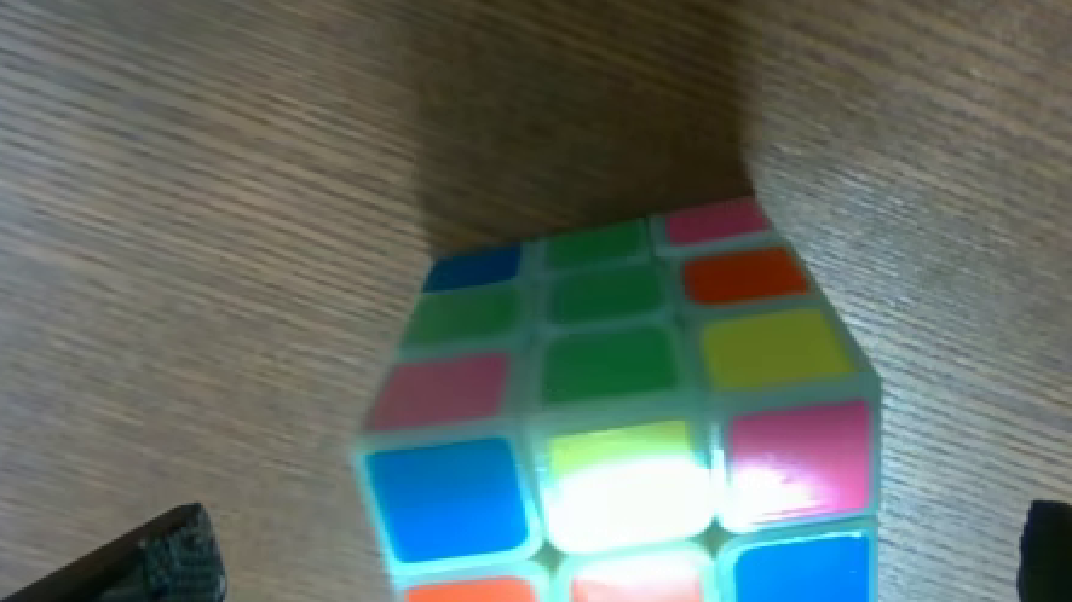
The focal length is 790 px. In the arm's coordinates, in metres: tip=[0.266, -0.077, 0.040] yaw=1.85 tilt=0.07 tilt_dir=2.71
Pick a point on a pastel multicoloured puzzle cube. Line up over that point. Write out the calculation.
Pastel multicoloured puzzle cube: at (615, 460)
Where the gripper would land: (598, 550)
Gap right in the image ≈ 0.002 m
Gap up in the image ≈ 0.017 m
Image right, in the arm's axes = (cos(yaw), sin(yaw)) = (cos(1.85), sin(1.85)) = (-0.276, 0.961)
Image up, in the arm's axes = (-sin(yaw), cos(yaw)) = (-0.961, -0.276)
Move = gap right × image right + gap up × image up = 0.002 × (-0.276, 0.961) + 0.017 × (-0.961, -0.276) = (-0.017, -0.003) m
New position = tip + move = (0.266, -0.077) + (-0.017, -0.003) = (0.249, -0.080) m
Distance to move = √((-0.017)² + (-0.003)²) = 0.017 m
Lined up before the move (within 0.02 m)? 0.017 < 0.02, so yes
